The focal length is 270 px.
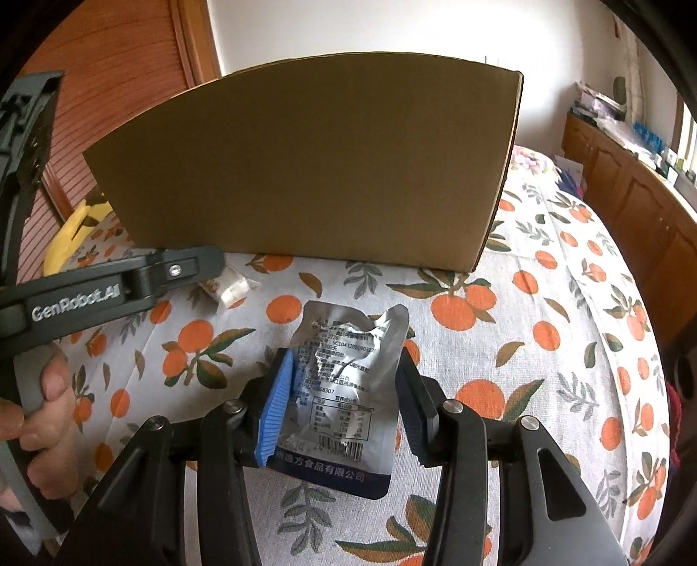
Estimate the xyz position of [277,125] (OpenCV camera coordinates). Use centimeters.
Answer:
(-2.9, -7.4, 10.3)

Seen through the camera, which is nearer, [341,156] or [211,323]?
[341,156]

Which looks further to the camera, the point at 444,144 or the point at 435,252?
the point at 435,252

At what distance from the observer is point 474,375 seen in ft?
0.38

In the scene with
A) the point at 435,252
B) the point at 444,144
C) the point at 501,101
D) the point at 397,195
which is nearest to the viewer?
the point at 501,101

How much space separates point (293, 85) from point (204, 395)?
15.4cm

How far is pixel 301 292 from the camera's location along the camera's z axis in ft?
0.52

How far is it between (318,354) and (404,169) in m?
0.09

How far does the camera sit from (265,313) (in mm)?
152

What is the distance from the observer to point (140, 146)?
0.12 metres

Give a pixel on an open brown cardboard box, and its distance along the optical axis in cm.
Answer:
(314, 165), 11.9 cm

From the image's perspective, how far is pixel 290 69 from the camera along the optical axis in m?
0.08

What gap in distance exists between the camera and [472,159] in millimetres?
98

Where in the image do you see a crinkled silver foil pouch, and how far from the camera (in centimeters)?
(343, 387), 10.2 centimeters

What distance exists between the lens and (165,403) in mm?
117

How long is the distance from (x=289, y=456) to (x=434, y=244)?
0.13 meters

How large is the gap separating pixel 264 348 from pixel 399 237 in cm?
9.6

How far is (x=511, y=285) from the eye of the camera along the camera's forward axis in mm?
147

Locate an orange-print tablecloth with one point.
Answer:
[544,348]

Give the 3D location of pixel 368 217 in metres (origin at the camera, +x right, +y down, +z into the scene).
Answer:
(0.014, -0.038, 0.139)
